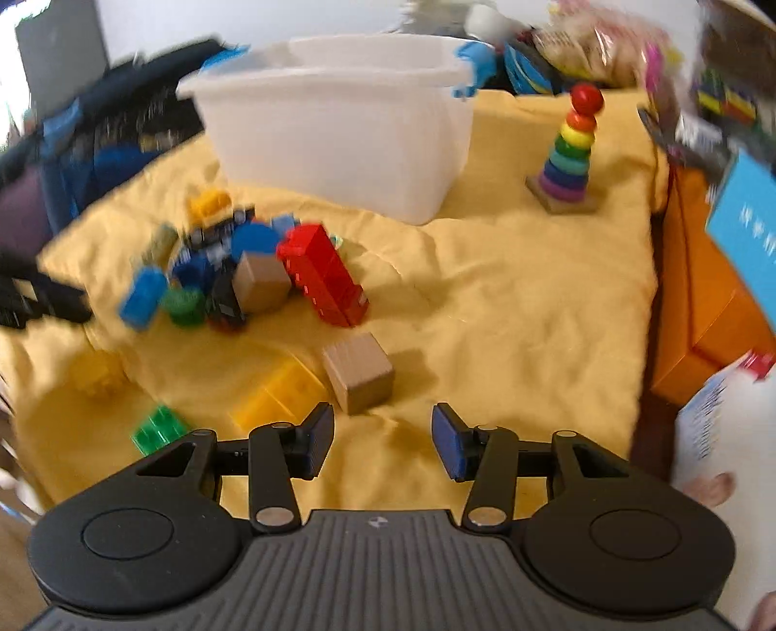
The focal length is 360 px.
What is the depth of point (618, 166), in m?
0.291
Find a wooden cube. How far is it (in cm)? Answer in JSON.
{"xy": [359, 372], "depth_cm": 17.3}
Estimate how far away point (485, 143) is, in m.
0.355
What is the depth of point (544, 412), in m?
0.177
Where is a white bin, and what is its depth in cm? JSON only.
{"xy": [335, 141], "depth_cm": 23.7}
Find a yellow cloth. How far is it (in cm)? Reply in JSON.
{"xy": [509, 301], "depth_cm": 22.2}
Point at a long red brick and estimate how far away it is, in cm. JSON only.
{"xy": [325, 279], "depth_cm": 19.0}
